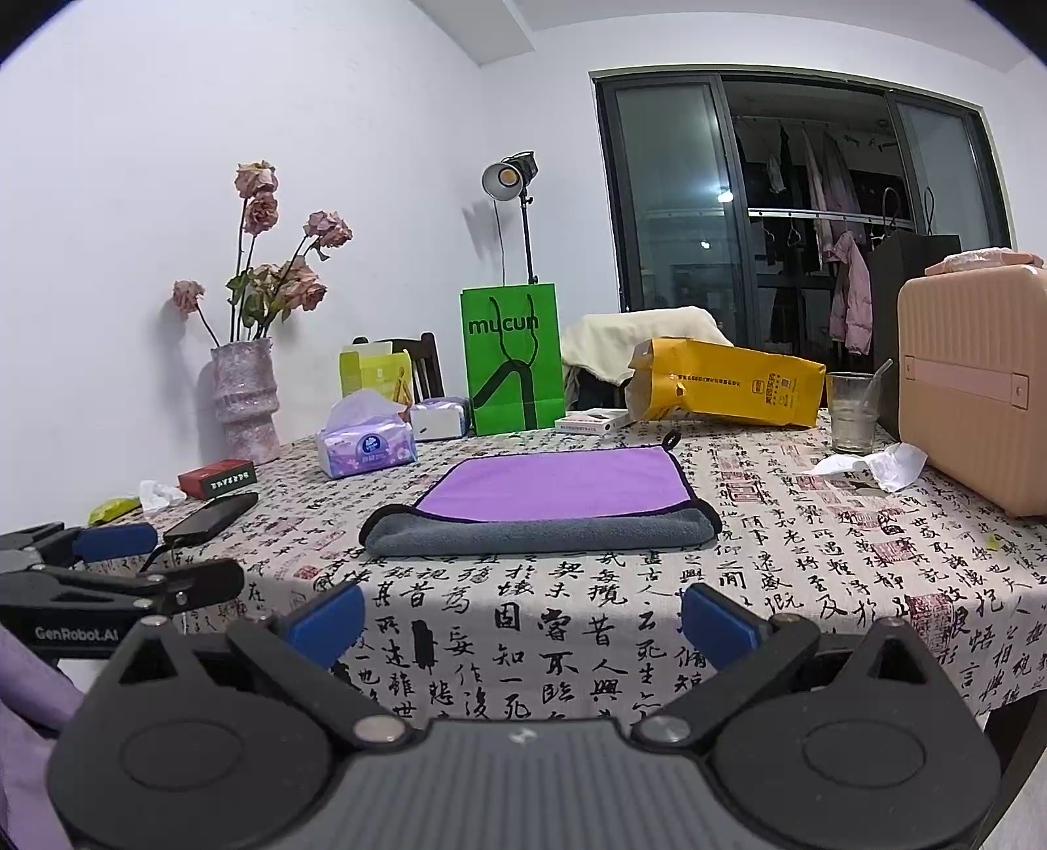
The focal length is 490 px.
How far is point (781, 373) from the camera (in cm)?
69.2
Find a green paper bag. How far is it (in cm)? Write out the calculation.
Position in the image: (510, 329)
Edges: (465, 363), (559, 354)
Size in pixels = sqrt((559 - 465)^2 + (363 - 354)^2) = 94 px
Real size ≈ 17.2 cm
Distance = focal length * real size / size in pixels = 490 * 17.2 / 94 = 89.7 cm
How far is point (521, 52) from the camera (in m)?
1.89
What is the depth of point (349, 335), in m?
1.27
